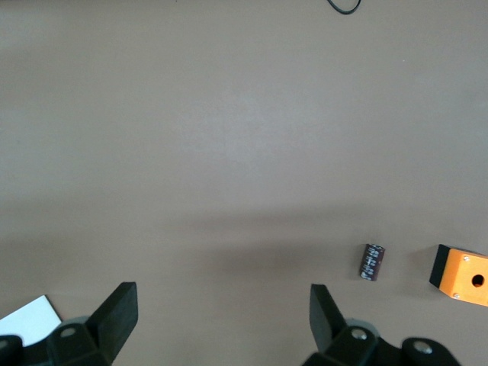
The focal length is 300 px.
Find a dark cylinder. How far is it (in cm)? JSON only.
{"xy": [373, 263], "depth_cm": 52.5}
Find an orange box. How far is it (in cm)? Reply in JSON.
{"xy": [462, 275], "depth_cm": 48.4}
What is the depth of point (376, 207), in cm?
54.4
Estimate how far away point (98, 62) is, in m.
0.548
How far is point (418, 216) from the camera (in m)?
0.542
